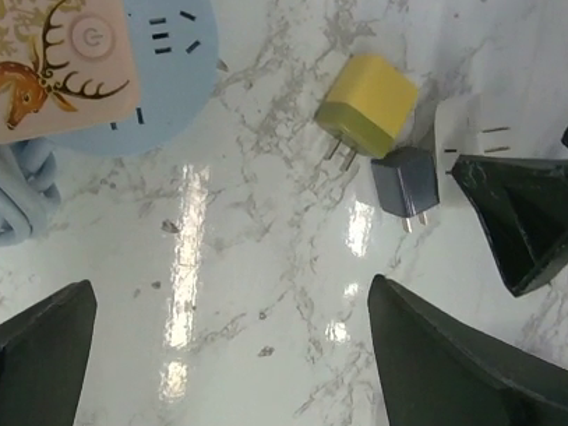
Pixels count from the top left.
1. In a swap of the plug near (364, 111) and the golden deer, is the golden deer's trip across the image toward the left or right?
Right.
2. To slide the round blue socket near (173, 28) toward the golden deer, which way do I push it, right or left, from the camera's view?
Left.
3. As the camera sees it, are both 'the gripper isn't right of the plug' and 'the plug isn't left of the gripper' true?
Yes.
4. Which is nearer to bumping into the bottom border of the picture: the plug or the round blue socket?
The plug.
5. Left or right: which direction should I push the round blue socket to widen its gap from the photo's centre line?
Left.
